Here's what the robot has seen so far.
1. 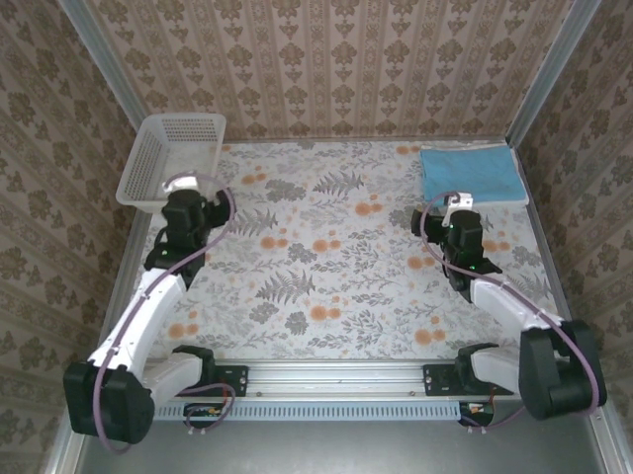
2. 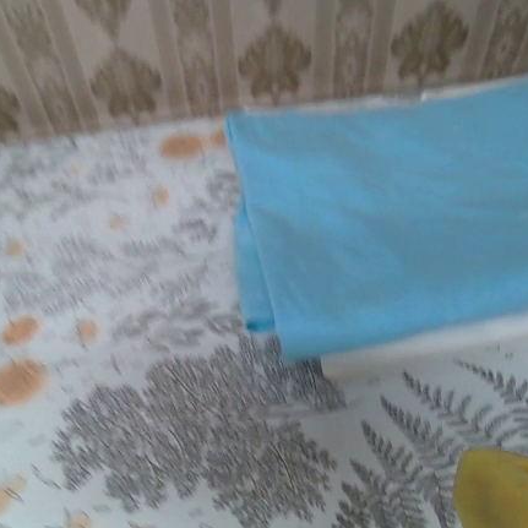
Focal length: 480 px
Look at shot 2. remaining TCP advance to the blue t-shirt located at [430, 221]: 0.19 m
